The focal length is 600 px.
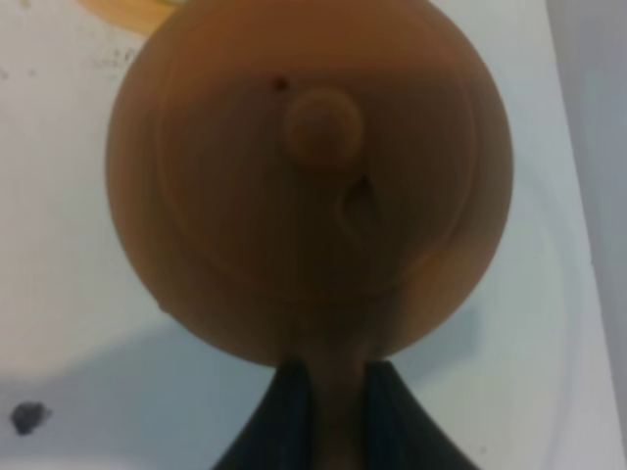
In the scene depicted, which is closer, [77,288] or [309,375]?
[309,375]

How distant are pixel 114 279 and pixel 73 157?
4.0cm

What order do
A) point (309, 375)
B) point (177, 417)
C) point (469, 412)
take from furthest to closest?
1. point (469, 412)
2. point (177, 417)
3. point (309, 375)

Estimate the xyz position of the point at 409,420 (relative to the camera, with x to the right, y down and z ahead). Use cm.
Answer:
(1.4, 2.8, 9.2)

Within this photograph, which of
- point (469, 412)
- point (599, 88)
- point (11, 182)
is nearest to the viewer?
point (11, 182)

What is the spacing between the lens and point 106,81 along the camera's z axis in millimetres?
190

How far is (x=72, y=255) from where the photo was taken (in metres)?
0.185

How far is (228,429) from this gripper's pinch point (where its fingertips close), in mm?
107

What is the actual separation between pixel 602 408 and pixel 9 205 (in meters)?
0.310

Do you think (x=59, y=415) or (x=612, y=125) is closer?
(x=59, y=415)

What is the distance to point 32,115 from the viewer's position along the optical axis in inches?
7.04

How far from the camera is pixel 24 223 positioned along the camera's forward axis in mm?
178

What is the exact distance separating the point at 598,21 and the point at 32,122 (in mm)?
282

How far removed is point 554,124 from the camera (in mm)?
309

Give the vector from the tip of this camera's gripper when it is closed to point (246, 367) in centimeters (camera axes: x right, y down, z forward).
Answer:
(-2.8, 1.8, 9.7)

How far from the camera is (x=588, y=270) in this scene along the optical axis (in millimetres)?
323

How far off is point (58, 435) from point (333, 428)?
0.116m

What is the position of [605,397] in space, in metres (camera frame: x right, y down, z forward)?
(0.160, 0.089, 0.332)

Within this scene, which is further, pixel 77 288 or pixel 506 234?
pixel 506 234

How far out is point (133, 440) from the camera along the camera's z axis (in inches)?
7.70

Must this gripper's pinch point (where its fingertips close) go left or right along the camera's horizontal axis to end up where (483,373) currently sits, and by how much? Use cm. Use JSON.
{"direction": "right", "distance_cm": 7.7}

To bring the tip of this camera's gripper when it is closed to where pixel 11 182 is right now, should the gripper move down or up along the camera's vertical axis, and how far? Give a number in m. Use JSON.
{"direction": "up", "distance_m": 0.045}

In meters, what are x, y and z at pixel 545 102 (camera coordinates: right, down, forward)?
(0.116, -0.068, 0.305)

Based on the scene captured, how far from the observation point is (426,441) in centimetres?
8.6

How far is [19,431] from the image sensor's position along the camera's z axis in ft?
0.581

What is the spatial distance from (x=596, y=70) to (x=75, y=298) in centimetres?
27.9

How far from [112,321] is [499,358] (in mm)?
185
